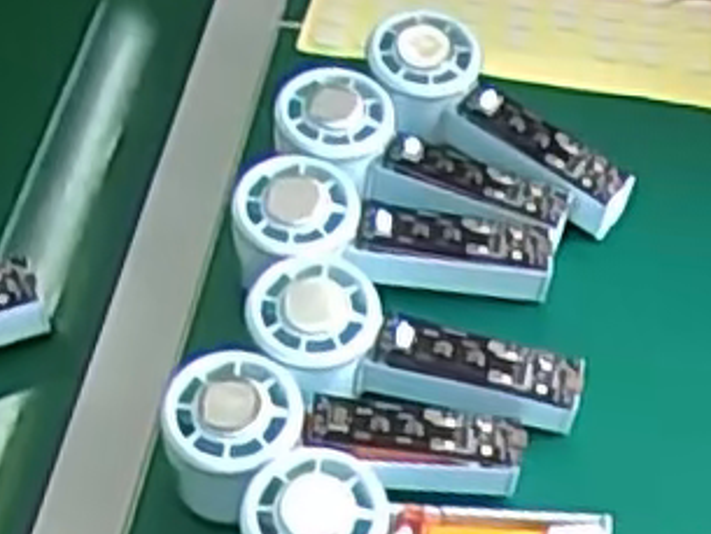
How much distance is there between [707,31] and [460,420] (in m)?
0.301

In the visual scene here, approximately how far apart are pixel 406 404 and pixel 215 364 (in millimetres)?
87

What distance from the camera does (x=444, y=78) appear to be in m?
0.670

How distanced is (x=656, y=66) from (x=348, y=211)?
20.9 cm

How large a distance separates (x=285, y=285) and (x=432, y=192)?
0.322ft

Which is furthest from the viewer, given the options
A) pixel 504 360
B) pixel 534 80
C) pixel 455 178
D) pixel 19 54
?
pixel 19 54

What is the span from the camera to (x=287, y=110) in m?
0.656

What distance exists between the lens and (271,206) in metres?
0.624

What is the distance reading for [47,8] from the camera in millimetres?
1154

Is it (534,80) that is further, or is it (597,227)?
(534,80)

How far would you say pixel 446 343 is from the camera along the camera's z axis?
0.595m

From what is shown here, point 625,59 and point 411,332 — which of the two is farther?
point 625,59

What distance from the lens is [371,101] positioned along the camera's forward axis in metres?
0.661

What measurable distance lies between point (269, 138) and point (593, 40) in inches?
8.01

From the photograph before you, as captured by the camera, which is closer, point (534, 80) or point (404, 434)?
point (404, 434)

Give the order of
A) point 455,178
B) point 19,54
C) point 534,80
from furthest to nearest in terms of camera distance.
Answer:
point 19,54 → point 534,80 → point 455,178

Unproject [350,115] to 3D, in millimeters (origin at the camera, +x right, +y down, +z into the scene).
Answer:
(-2, -71, 652)

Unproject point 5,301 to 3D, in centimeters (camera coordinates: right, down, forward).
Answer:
(-15.7, 1.6, 64.0)

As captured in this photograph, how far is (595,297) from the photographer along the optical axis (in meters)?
0.757

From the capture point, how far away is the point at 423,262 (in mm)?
635

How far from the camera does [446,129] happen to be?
2.211 ft

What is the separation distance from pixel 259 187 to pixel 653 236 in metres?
0.240

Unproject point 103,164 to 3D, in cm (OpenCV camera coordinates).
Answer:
(-13.1, -5.4, 73.5)
